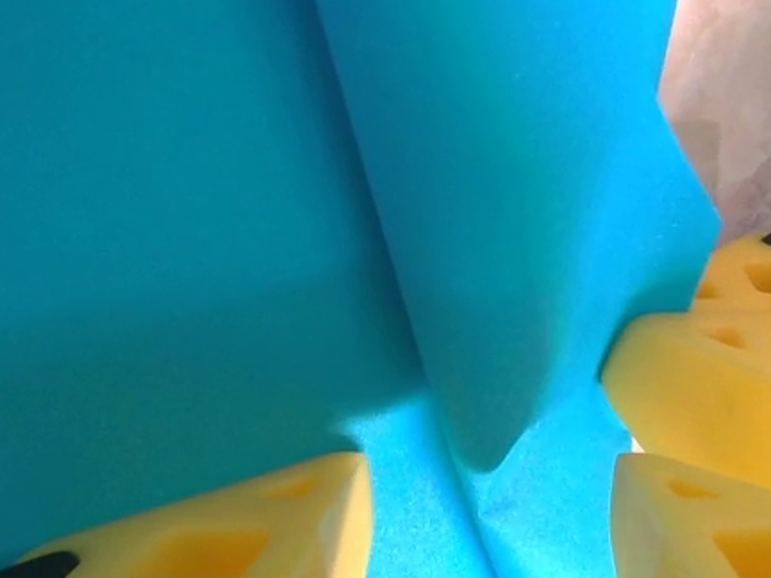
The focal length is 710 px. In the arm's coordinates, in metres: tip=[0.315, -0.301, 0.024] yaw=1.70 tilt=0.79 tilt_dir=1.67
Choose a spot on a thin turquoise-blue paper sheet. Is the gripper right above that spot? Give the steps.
Thin turquoise-blue paper sheet: at (202, 279)
Going straight down, the gripper lands at: (449, 452)
Error right in the image ≈ -0.026 m
Error up in the image ≈ 0.038 m
Image right, in the arm's axes = (cos(yaw), sin(yaw)) = (cos(1.70), sin(1.70)) = (-0.129, 0.992)
Image up, in the arm's axes = (-sin(yaw), cos(yaw)) = (-0.992, -0.129)
Move = error right × image right + error up × image up = -0.026 × (-0.129, 0.992) + 0.038 × (-0.992, -0.129) = (-0.034, -0.031) m
New position = tip + move = (0.315, -0.301) + (-0.034, -0.031) = (0.281, -0.332) m
Length of the move = √((-0.034)² + (-0.031)²) = 0.046 m
Lined up (within 0.02 m)? 0.046 ≥ 0.02, so no
